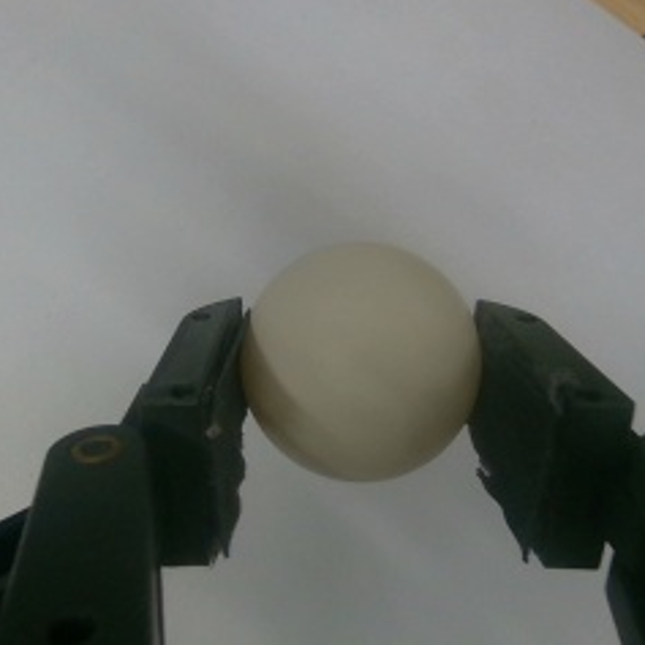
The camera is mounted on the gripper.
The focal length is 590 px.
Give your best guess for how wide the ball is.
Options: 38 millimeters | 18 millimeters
38 millimeters
